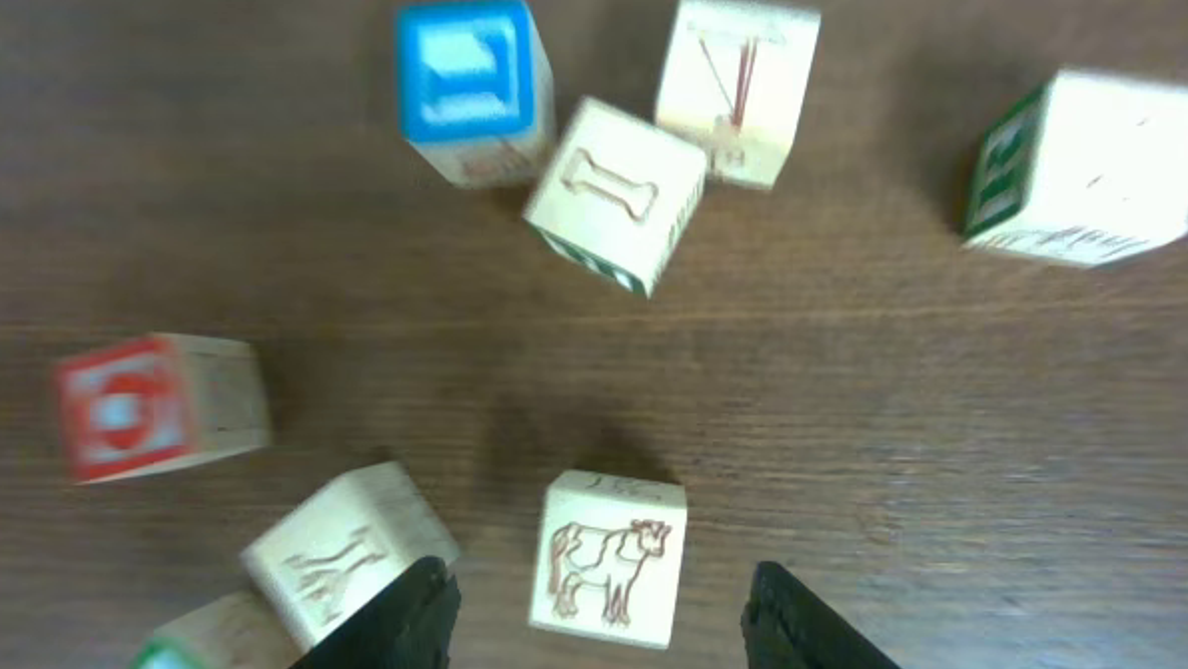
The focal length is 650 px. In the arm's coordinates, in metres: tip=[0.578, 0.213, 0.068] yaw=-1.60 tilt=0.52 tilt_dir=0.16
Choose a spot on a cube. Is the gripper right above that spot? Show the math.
Cube: at (1091, 168)
Where the gripper would land: (618, 532)
Offset right in the image ≈ 0.101 m
Offset up in the image ≈ 0.078 m
Image right, in the arm's axes = (cos(yaw), sin(yaw)) = (cos(-1.60), sin(-1.60)) = (-0.029, -1.000)
Image up, in the arm's axes = (-sin(yaw), cos(yaw)) = (1.000, -0.029)
Move = offset right * image right + offset up * image up = 0.101 * (-0.029, -1.000) + 0.078 * (1.000, -0.029) = (0.075, -0.103) m
New position = tip + move = (0.578, 0.213) + (0.075, -0.103) = (0.653, 0.110) m
Distance to move = sqrt(0.075^2 + (-0.103)^2) = 0.127 m
Lined up (within 0.02 m)? 0.127 >= 0.02, so no
